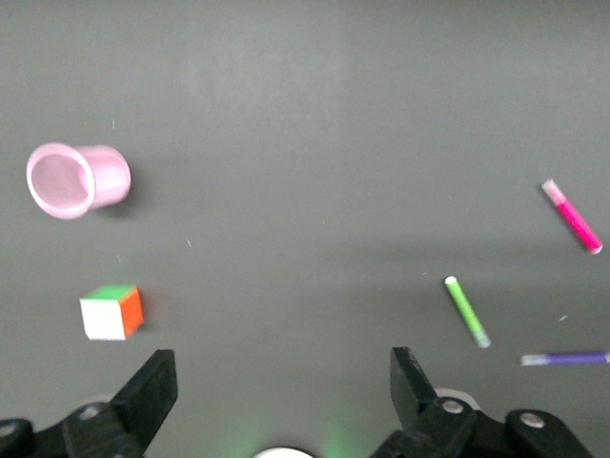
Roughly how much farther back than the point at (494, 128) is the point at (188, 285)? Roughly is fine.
0.09 meters
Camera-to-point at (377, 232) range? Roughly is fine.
0.56 meters
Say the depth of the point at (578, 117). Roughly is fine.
0.51 meters
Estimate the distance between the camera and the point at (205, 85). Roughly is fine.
0.53 meters
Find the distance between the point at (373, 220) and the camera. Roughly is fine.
0.56 meters
